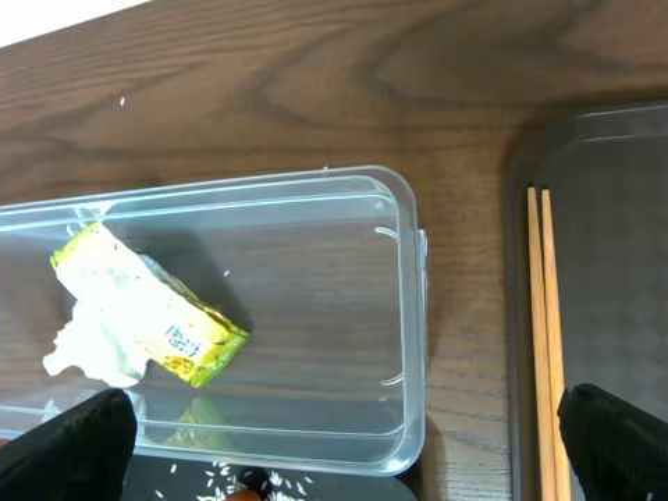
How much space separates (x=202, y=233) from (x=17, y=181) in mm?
204

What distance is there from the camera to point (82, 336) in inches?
13.24

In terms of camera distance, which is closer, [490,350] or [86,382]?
[490,350]

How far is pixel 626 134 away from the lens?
24.8cm

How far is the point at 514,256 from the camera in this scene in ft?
0.865

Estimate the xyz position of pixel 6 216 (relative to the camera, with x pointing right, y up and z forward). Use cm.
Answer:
(-21.3, 2.2, 29.8)

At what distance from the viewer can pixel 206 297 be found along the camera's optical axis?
1.093ft

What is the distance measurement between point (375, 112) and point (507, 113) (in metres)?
0.084

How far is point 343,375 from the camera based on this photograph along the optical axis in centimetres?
29.5

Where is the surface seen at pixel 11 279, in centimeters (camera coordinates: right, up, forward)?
(-27.9, -2.5, 39.8)

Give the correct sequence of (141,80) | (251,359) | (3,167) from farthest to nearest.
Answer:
(3,167), (141,80), (251,359)

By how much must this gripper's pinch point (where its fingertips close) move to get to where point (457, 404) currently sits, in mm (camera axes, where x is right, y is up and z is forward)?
(73, -59, 176)

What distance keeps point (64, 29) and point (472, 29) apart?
0.350 meters

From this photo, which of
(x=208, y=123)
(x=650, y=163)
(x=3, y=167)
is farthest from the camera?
(x=3, y=167)

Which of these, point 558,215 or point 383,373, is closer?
point 558,215

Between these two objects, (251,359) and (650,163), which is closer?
(650,163)

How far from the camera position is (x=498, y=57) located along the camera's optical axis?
27.6 centimetres

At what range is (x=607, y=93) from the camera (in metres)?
0.254

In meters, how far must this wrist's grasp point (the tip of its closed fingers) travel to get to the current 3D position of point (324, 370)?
0.210

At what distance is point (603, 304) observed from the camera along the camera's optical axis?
0.809ft

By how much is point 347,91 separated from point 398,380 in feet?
0.639

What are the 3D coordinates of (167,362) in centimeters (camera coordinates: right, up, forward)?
(-11.2, -7.6, 30.9)

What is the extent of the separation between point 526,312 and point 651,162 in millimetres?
108

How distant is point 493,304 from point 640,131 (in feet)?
0.416

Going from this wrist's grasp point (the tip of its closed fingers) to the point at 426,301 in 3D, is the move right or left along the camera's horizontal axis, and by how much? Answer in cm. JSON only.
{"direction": "right", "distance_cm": 5.6}

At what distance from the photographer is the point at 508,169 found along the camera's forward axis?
0.885 ft

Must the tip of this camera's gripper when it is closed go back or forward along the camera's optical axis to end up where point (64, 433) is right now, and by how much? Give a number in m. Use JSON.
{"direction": "back", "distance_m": 0.020}
